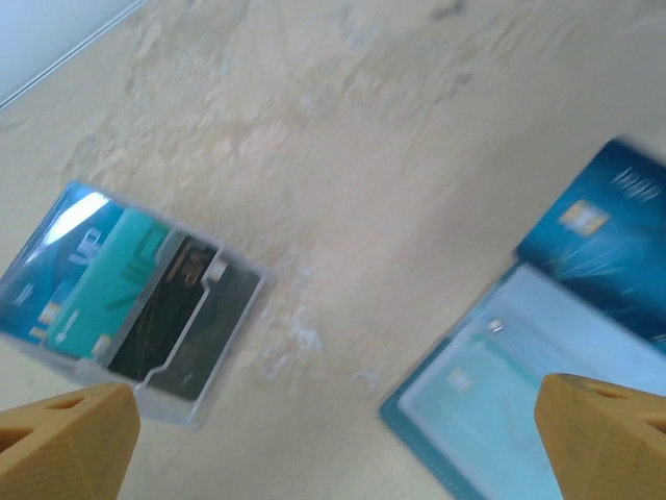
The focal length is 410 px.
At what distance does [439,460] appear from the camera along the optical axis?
20.5 centimetres

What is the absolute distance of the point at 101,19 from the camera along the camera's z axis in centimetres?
50.1

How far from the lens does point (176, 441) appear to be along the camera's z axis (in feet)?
0.806

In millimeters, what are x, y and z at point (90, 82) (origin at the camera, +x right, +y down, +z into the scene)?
(-240, -165, 403)

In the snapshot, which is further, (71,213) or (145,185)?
(145,185)

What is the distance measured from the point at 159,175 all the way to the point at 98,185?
59 mm

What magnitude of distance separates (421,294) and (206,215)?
169mm

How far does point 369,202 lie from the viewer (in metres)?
0.278

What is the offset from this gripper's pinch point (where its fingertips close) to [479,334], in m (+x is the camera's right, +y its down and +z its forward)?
(0.082, 0.014, 0.129)

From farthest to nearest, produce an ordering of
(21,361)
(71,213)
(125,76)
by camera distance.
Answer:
(125,76), (21,361), (71,213)

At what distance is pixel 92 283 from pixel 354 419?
17.0 cm

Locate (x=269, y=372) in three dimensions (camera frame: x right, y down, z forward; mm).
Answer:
(-37, 77, 249)

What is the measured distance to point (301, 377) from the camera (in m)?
0.243

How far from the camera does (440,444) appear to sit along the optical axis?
207 millimetres

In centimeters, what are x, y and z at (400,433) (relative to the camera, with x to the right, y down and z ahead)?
(3.8, 10.0, 21.6)

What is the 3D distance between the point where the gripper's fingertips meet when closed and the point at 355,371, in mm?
150

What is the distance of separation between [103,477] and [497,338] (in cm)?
19.5

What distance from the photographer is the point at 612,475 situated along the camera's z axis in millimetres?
70

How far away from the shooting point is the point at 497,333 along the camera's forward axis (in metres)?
0.221

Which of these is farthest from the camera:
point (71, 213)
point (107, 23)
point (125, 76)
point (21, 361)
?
point (107, 23)

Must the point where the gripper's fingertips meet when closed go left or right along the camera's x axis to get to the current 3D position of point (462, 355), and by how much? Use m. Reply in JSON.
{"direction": "right", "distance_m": 0.072}

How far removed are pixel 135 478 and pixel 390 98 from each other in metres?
0.308

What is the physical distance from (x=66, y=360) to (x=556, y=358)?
26.7 cm

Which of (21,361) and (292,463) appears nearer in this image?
(292,463)

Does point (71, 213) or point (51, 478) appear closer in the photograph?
point (51, 478)

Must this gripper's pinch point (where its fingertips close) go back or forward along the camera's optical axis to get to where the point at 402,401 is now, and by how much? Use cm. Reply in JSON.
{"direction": "forward", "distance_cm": 12.7}

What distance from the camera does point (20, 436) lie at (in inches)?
2.79
